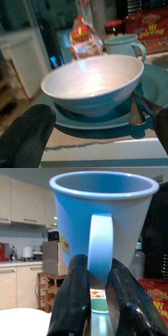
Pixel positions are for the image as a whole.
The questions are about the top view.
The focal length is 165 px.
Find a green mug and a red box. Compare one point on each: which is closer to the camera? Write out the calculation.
Green mug: at (124, 45), depth ~ 38.1 cm
Red box: at (159, 25), depth ~ 46.2 cm
Comparison: 38.1 < 46.2
Answer: green mug
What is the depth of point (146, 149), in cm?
21.5
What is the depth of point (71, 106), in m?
0.212
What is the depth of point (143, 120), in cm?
19.0
